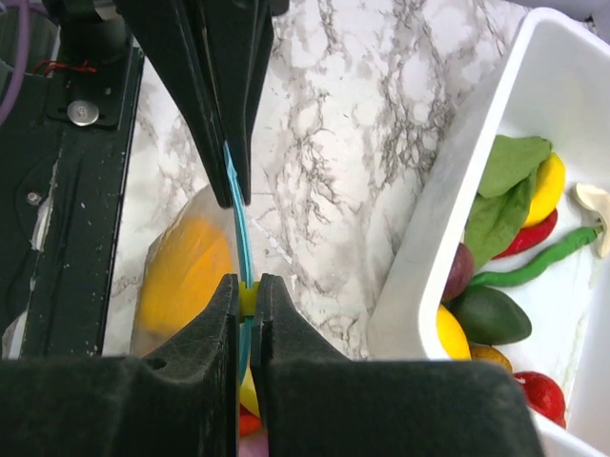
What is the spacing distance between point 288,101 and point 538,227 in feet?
1.105

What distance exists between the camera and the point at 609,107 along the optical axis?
511mm

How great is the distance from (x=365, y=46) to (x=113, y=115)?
341 millimetres

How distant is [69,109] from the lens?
39.7cm

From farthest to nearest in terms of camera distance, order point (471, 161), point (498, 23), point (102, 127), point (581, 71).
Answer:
point (498, 23) → point (581, 71) → point (102, 127) → point (471, 161)

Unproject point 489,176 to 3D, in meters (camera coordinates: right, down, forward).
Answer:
(0.197, -0.056, 0.458)

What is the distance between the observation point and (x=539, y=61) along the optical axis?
1.628 ft

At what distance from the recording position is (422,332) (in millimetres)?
290

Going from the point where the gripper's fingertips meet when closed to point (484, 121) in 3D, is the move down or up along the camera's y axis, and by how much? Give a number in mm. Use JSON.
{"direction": "up", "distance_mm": 114}

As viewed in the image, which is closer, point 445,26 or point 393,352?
point 393,352

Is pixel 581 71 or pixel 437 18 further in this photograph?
pixel 437 18

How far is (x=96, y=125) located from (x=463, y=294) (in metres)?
0.412

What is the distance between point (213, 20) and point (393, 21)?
1.807 feet

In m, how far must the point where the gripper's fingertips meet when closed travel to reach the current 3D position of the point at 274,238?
0.286

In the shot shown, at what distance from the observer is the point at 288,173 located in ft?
1.520

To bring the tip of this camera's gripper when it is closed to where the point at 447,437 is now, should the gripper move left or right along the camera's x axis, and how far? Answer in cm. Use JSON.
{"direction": "right", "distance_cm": 2.9}

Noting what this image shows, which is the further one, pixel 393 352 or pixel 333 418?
pixel 393 352

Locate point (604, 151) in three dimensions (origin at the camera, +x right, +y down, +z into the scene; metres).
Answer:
(0.386, -0.099, 0.560)

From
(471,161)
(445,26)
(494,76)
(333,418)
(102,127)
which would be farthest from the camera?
(445,26)

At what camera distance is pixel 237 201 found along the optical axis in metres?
0.155

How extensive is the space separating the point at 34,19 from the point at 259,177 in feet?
0.974

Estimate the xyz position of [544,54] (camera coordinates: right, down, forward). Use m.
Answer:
(0.272, -0.198, 0.489)

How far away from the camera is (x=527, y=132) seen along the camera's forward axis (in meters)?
0.581

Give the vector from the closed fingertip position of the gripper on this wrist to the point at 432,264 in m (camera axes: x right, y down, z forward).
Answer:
(0.111, 0.007, 0.164)

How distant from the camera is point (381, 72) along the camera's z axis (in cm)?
55.6

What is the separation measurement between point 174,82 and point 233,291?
6.8cm

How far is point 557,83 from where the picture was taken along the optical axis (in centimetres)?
51.1
